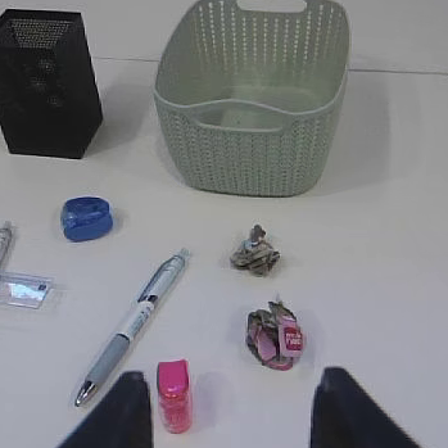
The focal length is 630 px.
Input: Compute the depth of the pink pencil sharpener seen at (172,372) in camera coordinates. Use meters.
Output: About 0.374 m
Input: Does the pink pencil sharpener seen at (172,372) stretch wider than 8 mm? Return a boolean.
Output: True
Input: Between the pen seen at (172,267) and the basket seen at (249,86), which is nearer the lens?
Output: The pen
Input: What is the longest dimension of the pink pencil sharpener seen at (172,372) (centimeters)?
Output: About 4.5 cm
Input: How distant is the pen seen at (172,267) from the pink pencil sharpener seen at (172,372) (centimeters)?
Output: About 11.8 cm
